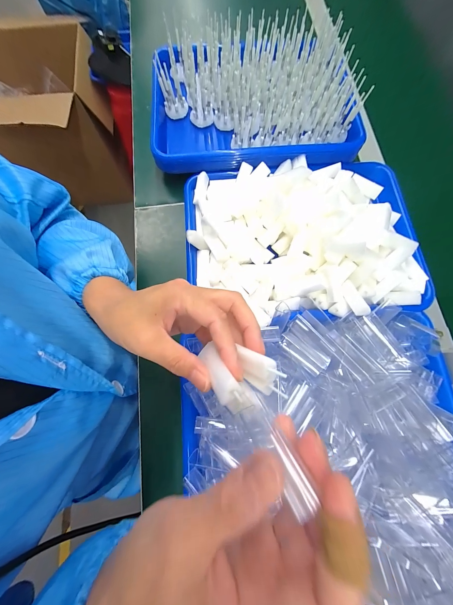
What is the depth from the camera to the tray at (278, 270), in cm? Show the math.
Opposite edges: (187, 242), (418, 244)
Physical span across the line of sight ≈ 31.8 cm
Span in pixels = √((418 - 187)² + (244 - 242)²) = 231 px
Focal length ≈ 230 px
Distance = focal length × physical span / span in pixels = 230 × 31.8 / 231 = 31.7 cm
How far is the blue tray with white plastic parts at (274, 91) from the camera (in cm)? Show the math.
Opposite edges: (153, 88), (373, 88)
Physical span across the line of sight ≈ 35.4 cm
Span in pixels = 373 - 153 = 220 px
Distance = focal length × physical span / span in pixels = 230 × 35.4 / 220 = 37.0 cm
